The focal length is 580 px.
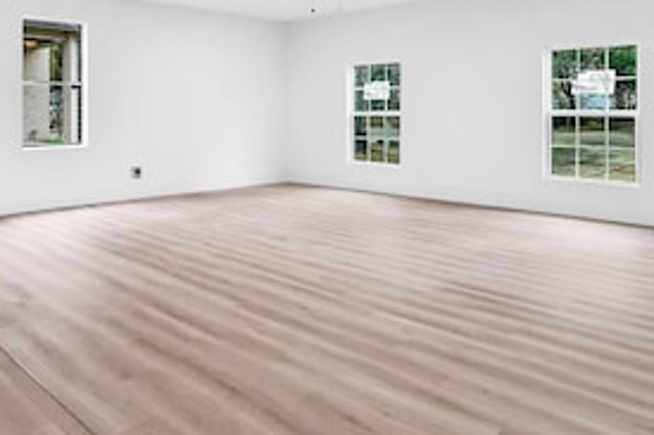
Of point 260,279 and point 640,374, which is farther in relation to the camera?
point 260,279

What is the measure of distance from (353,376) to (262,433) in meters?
0.61

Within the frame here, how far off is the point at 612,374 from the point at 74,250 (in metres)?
3.82

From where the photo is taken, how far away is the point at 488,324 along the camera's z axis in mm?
3503

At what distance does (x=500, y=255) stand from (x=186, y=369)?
123 inches

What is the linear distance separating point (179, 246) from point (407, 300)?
2156mm

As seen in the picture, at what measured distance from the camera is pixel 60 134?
273 inches

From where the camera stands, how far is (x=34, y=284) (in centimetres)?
384

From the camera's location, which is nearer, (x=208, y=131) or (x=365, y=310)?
(x=365, y=310)

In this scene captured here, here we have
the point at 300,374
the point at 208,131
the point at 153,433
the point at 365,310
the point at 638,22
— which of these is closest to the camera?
the point at 153,433

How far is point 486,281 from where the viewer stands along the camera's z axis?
4332mm

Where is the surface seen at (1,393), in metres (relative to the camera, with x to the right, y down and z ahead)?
(-1.36, 0.71, 2.40)

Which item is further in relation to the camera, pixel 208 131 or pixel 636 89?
pixel 208 131

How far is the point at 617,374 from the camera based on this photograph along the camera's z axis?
2.97 meters

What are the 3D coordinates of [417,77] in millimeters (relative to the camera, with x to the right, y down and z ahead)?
(1146, -1946, 7942)

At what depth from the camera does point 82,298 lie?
142 inches

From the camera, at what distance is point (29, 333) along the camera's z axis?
9.85ft

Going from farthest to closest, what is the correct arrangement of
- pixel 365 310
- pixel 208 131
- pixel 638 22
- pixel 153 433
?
pixel 208 131 > pixel 638 22 > pixel 365 310 > pixel 153 433

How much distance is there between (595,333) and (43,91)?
636 centimetres

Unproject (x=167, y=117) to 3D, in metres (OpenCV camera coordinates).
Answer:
(-2.28, -1.42, 7.83)

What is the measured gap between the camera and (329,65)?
8857 millimetres

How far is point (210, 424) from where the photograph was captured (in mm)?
2301

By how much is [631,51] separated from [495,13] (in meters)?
1.50
